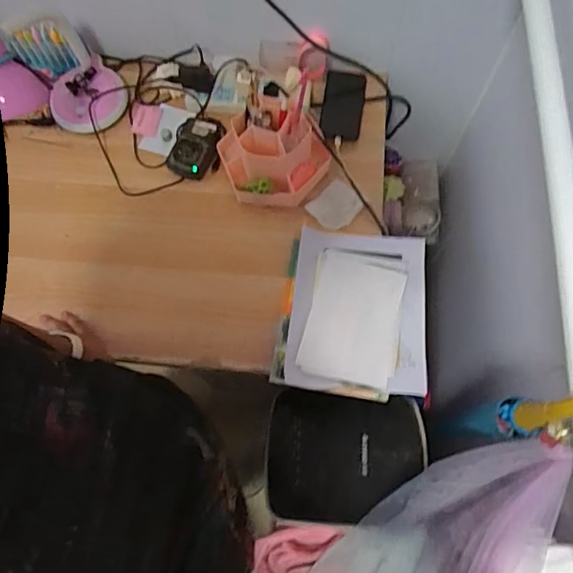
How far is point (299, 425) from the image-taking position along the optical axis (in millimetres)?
927

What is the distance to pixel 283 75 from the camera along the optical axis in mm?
950

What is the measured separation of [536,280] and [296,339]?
0.806m

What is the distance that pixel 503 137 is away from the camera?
1102 millimetres

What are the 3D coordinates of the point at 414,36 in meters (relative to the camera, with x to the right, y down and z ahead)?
(0.213, -0.416, 0.843)

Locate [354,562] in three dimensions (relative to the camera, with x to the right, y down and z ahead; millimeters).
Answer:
(140, 569, 1043)

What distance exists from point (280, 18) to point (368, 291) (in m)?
0.492

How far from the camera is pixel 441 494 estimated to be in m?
0.681

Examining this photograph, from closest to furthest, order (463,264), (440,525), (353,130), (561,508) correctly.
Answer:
(561,508), (440,525), (353,130), (463,264)

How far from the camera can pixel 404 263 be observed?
821mm

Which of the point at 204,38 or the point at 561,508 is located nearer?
the point at 561,508

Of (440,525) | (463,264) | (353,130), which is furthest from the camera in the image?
(463,264)

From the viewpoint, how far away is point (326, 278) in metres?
0.798

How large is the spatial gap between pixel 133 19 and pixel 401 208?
26.81 inches

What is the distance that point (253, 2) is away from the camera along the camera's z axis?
84.0 centimetres

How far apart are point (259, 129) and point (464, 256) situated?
0.797 meters

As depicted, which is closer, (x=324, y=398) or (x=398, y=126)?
(x=324, y=398)

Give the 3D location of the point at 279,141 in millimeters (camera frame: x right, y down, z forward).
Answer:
(-11, -227, 793)

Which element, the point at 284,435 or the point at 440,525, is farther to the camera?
the point at 284,435

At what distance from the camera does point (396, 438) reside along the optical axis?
2.852 feet

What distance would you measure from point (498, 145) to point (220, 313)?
74.5 cm

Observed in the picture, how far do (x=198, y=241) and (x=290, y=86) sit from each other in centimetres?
33.4

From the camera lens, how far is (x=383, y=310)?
784 millimetres
